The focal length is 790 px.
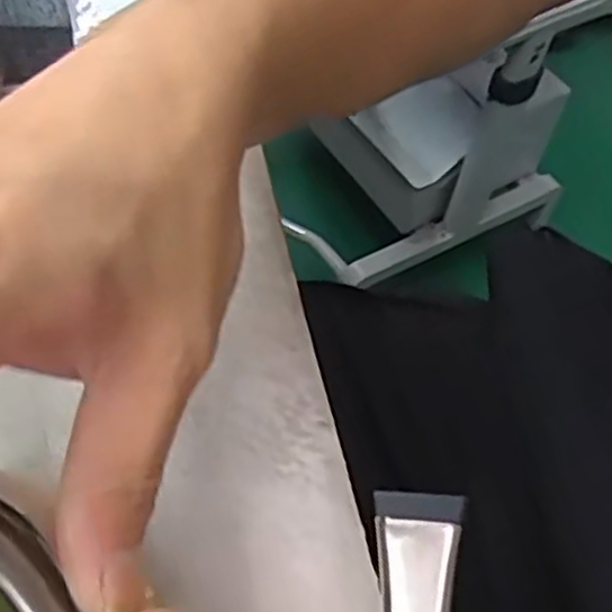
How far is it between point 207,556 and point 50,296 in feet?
0.39

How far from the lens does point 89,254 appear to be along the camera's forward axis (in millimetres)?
156

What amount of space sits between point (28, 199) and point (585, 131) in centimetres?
118.5

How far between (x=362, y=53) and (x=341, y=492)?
0.481 feet

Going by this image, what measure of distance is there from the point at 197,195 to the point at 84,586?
89 millimetres

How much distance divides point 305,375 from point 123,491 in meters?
0.11

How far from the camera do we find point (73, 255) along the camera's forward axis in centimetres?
15.4

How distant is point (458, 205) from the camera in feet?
3.68

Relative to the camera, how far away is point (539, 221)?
1.24m

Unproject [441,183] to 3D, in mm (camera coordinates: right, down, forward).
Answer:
(180, -165, 1071)

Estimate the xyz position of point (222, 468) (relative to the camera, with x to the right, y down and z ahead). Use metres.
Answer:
(-0.027, 0.051, 0.253)

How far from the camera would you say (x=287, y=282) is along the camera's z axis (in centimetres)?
29.9

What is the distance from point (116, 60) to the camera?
185 mm

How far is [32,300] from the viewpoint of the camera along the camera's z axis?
0.15 m

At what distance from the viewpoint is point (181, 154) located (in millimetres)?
178

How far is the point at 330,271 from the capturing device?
108.0 cm

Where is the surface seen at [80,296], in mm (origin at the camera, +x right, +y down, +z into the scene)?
(-45, -2, 156)
